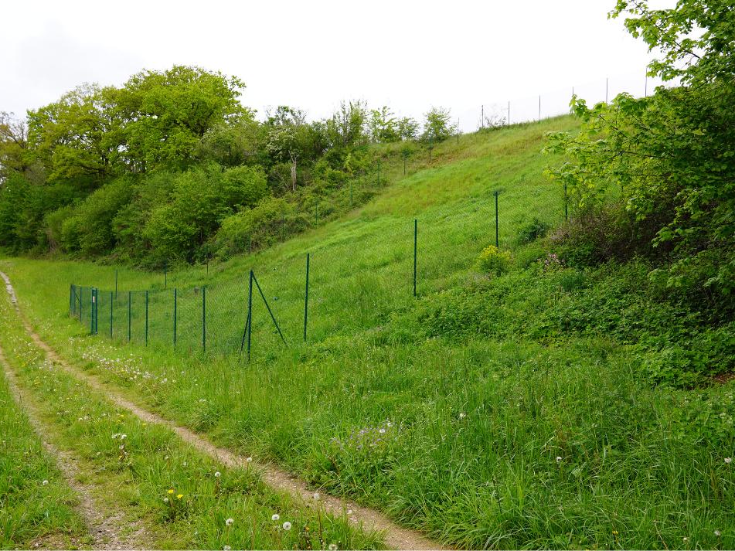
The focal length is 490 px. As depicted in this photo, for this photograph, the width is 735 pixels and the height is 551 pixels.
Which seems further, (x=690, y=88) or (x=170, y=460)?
(x=690, y=88)

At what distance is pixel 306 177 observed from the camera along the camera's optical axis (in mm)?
38334

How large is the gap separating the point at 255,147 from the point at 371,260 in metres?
26.7

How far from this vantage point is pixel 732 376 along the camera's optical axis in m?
6.33

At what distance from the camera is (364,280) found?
14.4 m

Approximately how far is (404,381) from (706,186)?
4.78 metres

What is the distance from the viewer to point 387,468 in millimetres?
5080

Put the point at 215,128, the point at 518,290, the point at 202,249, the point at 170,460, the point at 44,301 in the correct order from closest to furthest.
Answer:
the point at 170,460 → the point at 518,290 → the point at 44,301 → the point at 202,249 → the point at 215,128

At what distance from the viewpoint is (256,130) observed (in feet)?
135

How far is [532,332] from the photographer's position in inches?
349

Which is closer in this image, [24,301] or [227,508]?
[227,508]

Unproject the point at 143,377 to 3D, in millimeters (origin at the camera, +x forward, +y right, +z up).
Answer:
(9908, -4523, -2060)

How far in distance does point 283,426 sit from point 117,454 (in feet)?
6.65

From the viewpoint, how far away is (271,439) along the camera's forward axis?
601 centimetres

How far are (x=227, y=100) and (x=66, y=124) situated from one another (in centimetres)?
1848

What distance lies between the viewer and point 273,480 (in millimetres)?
5281

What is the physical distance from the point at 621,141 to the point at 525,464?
5393 mm

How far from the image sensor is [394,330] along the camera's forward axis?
10.4m

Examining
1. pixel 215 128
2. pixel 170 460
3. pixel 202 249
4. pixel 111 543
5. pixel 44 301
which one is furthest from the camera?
pixel 215 128

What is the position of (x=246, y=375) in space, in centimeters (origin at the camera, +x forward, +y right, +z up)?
(875, -217, -178)

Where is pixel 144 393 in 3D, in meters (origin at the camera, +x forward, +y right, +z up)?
(9.08, -4.12, -2.19)

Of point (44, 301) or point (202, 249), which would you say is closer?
point (44, 301)

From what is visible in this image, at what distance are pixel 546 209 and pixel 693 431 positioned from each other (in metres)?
11.3
